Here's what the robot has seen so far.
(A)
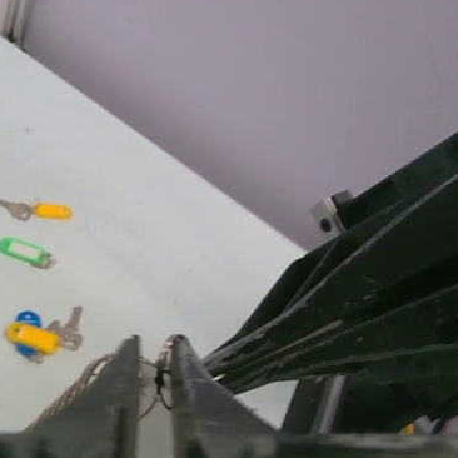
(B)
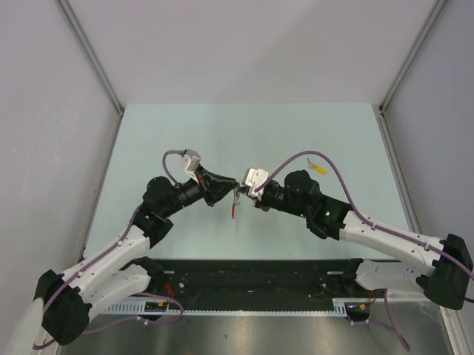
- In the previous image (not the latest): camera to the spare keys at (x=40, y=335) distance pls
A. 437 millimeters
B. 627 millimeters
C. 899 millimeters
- A
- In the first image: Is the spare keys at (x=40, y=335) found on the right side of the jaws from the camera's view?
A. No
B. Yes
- A
